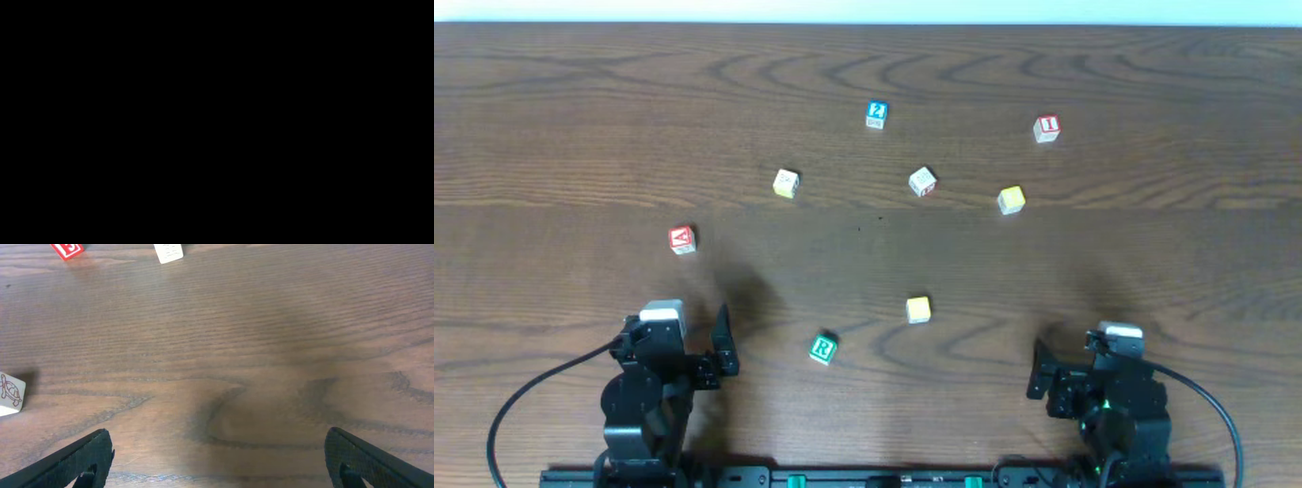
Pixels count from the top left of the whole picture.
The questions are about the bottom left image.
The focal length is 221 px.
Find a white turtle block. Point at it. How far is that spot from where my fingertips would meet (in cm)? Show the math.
Where the fingertips would meet: at (214, 445), depth: about 9.5 cm
White turtle block: at (10, 393), depth: about 18.9 cm
Ahead = object depth - fingertip depth = 18.9 - 9.5 = 9.4 cm
Right of the fingertips: about -17.8 cm
Down from the fingertips: about -1.0 cm
Total distance = sqrt(ahead^2 + right^2 + down^2) = sqrt(9.4^2 + (-17.8)^2 + (-1.0)^2) = 20.2 cm
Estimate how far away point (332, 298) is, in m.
0.225
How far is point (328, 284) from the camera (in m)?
0.234
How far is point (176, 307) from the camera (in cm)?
23.5
